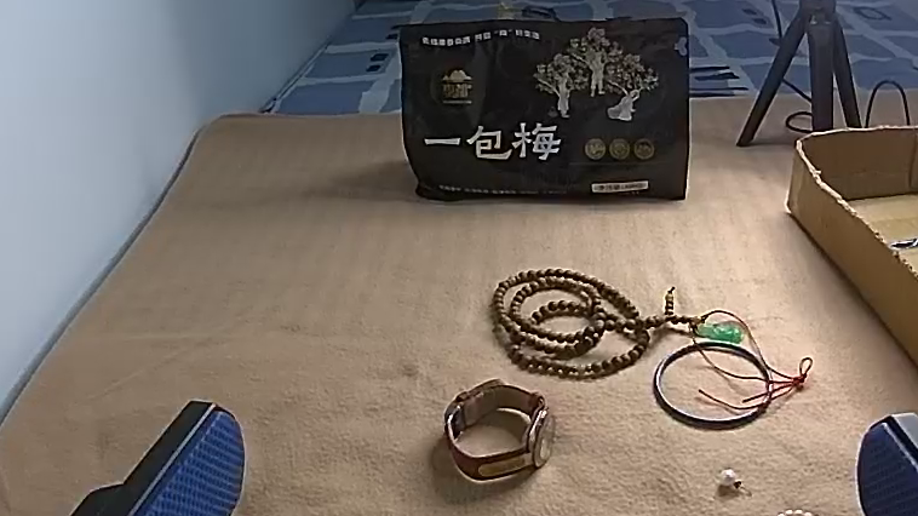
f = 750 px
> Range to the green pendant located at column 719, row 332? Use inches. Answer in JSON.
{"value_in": 18.3}
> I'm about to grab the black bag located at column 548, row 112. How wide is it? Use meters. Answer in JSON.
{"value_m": 0.148}
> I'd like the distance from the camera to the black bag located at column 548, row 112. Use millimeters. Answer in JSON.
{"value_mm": 609}
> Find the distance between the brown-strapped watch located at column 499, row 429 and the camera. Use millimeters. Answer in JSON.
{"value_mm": 402}
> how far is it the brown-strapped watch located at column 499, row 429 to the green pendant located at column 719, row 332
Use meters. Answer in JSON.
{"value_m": 0.157}
